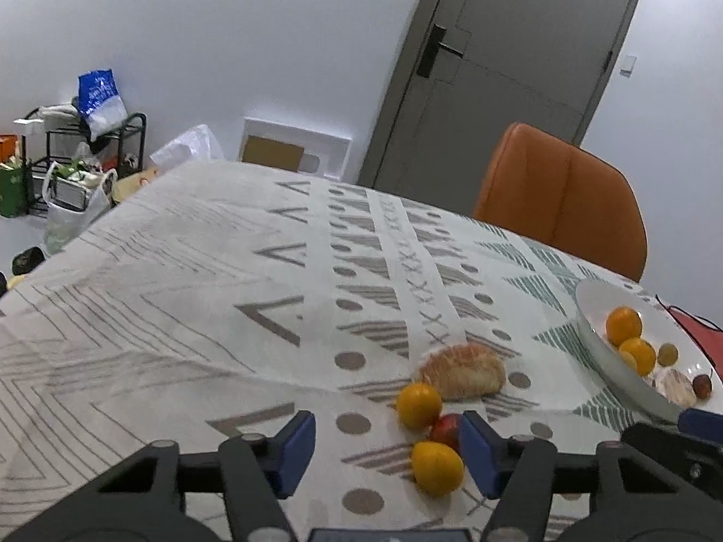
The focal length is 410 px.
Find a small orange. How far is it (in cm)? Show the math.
Location: (419, 403)
Endpoints: (411, 383), (426, 427)
Size in the image = √((426 − 411)² + (427 − 383)²) = 46 px
Real size ≈ 2.5 cm
Distance from the camera = focal length × real size ÷ size in the image = 410 × 2.5 ÷ 46 = 22.3 cm
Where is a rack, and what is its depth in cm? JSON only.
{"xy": [133, 126], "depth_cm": 134.1}
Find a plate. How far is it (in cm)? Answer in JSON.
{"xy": [596, 296], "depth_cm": 38.9}
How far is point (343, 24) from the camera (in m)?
1.260
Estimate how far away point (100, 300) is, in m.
0.205
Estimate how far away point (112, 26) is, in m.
1.077
